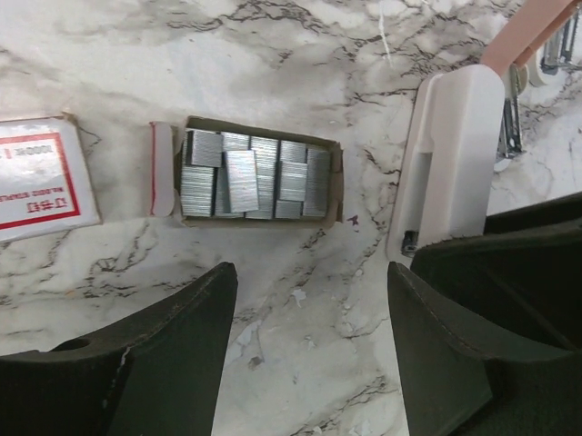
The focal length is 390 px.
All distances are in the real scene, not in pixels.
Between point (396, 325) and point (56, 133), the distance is 4.9 in.
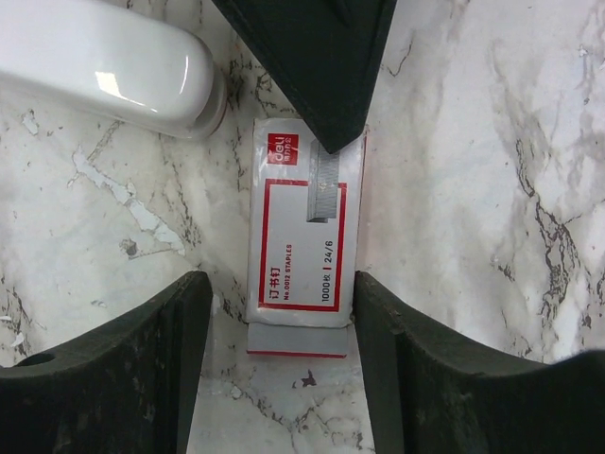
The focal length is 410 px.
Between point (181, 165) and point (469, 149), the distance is 4.2 in.
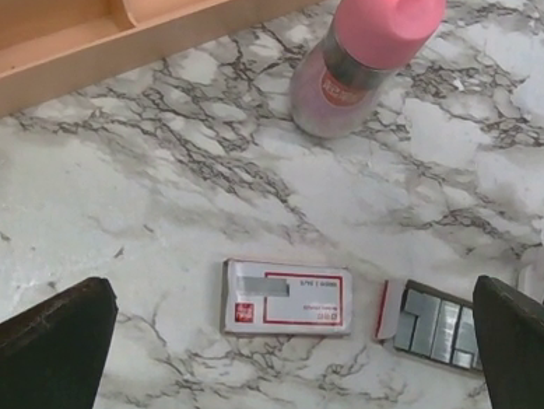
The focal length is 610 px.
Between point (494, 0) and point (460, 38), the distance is 1.8 in.
